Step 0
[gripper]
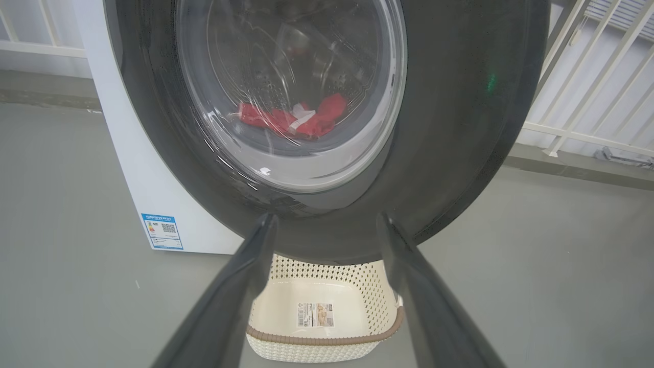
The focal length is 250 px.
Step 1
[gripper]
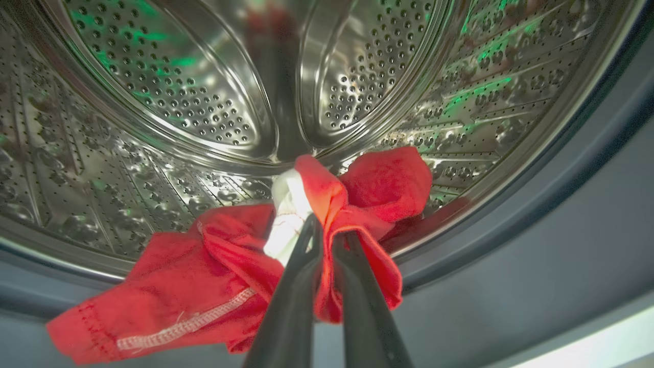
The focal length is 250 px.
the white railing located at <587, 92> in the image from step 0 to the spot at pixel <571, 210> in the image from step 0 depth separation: 7 in
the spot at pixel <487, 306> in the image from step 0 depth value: 25 in
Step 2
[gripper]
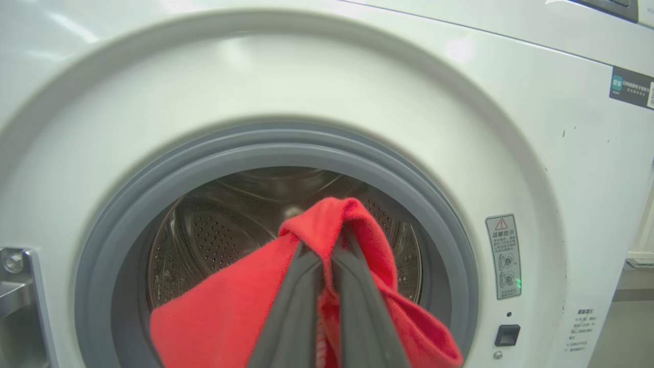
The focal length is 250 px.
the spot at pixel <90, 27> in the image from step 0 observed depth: 13 in
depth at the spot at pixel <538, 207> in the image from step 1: 5 in
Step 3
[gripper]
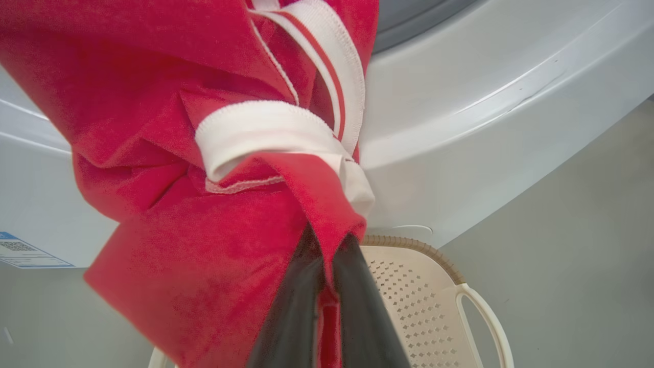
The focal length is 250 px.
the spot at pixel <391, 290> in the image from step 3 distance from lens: 13 in
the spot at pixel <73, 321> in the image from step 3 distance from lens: 12 in
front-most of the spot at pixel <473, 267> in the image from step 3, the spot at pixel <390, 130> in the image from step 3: the spot at pixel <390, 130> in the image from step 3
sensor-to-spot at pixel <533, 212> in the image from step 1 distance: 6 in
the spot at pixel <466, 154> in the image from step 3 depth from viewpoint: 8 in
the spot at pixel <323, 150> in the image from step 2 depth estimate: 7 in
